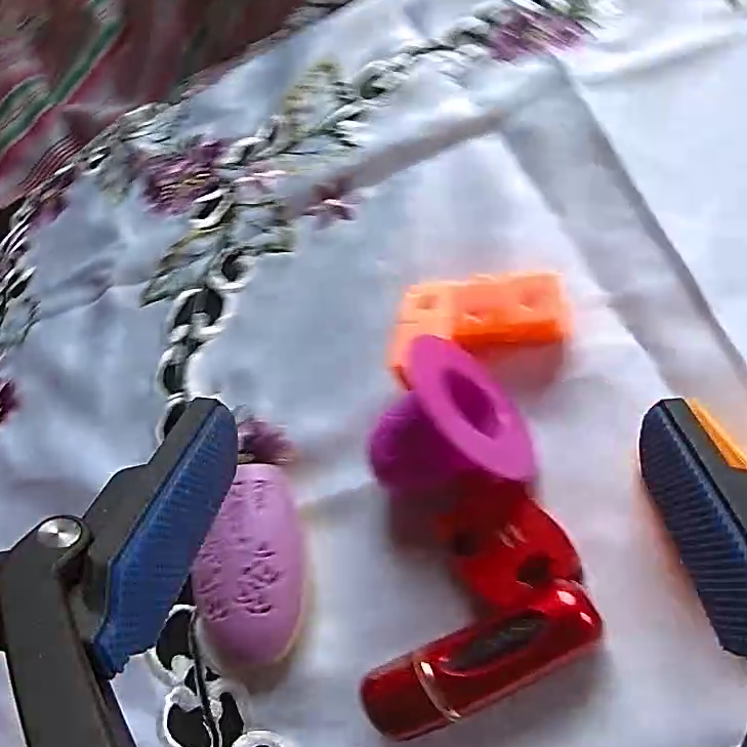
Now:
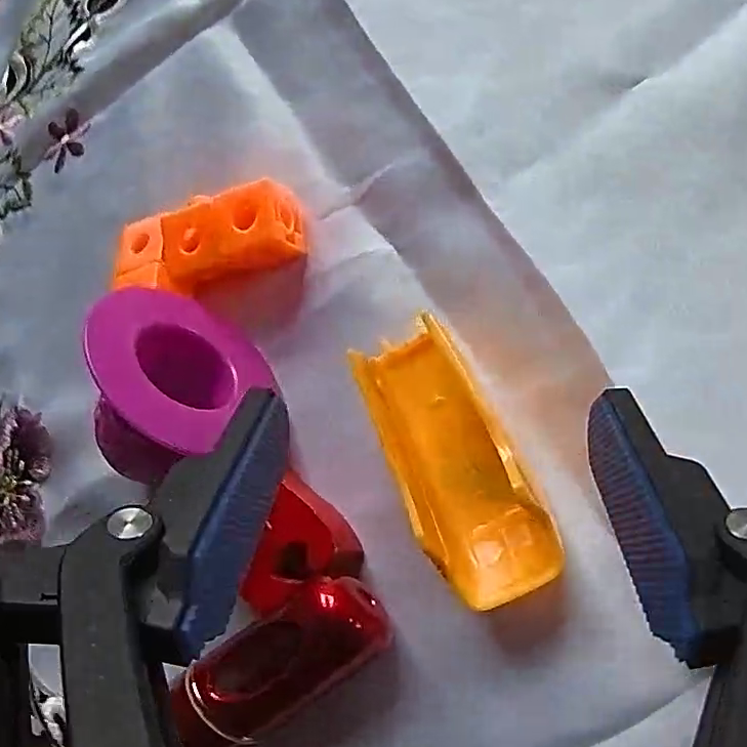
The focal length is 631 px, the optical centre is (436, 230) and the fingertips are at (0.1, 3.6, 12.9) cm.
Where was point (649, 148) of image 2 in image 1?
out of view
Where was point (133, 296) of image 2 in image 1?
[432, 343]
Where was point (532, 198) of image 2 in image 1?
out of view
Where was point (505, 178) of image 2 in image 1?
[727, 304]
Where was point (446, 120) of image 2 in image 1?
[688, 253]
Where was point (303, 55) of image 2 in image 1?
[568, 180]
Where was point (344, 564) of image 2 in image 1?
[573, 577]
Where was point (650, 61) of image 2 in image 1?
out of view
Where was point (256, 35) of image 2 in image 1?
[527, 155]
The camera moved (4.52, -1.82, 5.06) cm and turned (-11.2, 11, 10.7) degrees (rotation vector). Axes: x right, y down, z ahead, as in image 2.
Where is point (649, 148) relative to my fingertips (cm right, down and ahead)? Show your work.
Same point in image 1: out of view, so can't triangulate
Depth ≈ 17.2 cm
Right of the camera ≈ 6.1 cm
Down from the camera ≈ -2.4 cm
From the fingertips = (right, down, depth) − fingertips = (6.1, -2.4, 17.2) − (0.1, 3.6, 12.9) = (6.0, -6.0, 4.3) cm
Between the fingers? no
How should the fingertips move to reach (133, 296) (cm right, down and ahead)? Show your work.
Same point in image 1: (432, 343)
Lens distortion: too large to triangulate
Depth ≈ 15.6 cm
Right of the camera ≈ -8.2 cm
Down from the camera ≈ 1.8 cm
From the fingertips = (right, down, depth) − fingertips = (-8.2, 1.8, 15.6) − (0.1, 3.6, 12.9) = (-8.3, -1.8, 2.7) cm
Between the fingers? no
